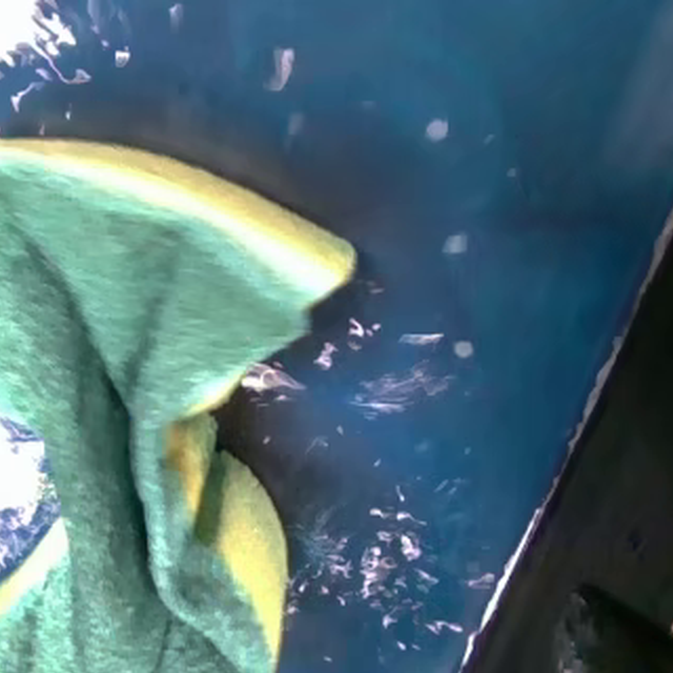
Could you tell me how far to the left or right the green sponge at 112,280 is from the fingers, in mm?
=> left 18mm
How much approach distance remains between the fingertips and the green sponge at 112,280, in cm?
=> 2.4cm
